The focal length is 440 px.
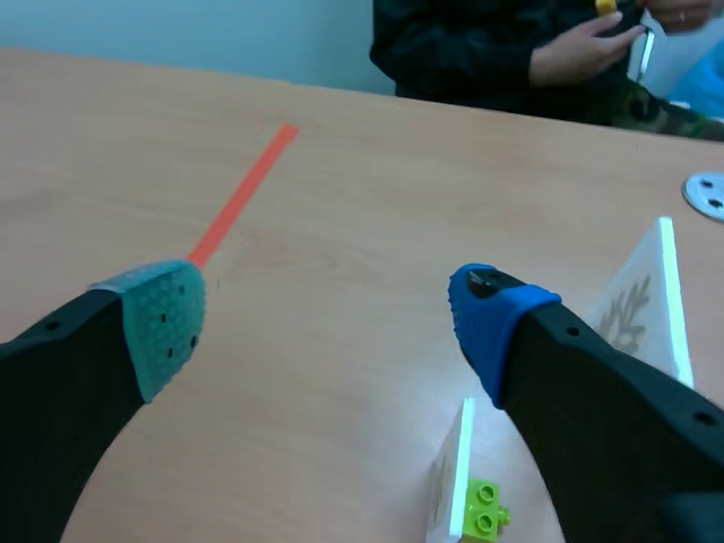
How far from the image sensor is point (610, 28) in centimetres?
62.5

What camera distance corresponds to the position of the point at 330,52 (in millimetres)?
1035

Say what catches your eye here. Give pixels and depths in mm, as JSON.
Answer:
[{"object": "green brick", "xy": [485, 509], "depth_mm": 264}]

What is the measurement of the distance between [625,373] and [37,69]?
86.0 centimetres

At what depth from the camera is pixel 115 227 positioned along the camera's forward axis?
444mm

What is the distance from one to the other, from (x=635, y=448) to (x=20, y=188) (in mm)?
607

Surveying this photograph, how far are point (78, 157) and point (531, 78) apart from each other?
63.1cm

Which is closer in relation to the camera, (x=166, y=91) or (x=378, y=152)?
(x=378, y=152)

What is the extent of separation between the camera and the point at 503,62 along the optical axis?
2.196 ft

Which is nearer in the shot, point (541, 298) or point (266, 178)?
point (541, 298)

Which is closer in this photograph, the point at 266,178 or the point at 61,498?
the point at 61,498

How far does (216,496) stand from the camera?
0.946 ft

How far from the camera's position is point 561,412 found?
87 millimetres

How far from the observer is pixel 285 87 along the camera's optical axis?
612 mm

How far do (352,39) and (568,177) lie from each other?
0.728 meters

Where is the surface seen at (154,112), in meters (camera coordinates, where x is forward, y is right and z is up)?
(0.578, -0.283, 0.207)

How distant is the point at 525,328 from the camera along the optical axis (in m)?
0.098

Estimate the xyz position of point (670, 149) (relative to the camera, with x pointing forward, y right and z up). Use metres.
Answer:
(0.511, 0.353, 0.140)
